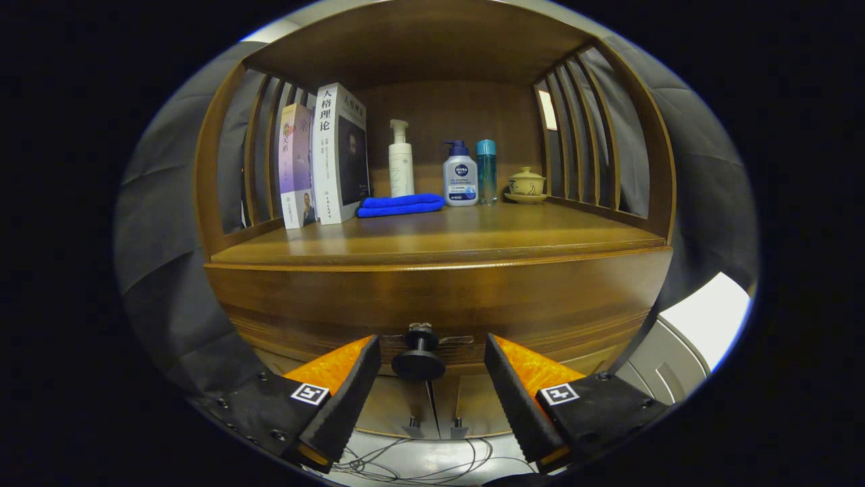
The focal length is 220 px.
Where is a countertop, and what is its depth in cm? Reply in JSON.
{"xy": [438, 237], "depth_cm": 19.5}
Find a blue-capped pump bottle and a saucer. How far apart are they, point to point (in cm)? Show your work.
Blue-capped pump bottle: at (459, 176), depth ≈ 36.4 cm
Saucer: at (526, 199), depth ≈ 38.9 cm
Gap across the image ≈ 13.6 cm
Depth gap = 38.9 − 36.4 = 2.5 cm
Total distance = √(gap across the image² + depth gap²) = √(13.6² + 2.5²) = 13.8 cm
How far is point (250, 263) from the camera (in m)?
0.172
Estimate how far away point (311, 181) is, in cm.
31.1
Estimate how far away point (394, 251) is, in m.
0.163
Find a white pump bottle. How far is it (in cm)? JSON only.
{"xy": [401, 161], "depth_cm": 36.3}
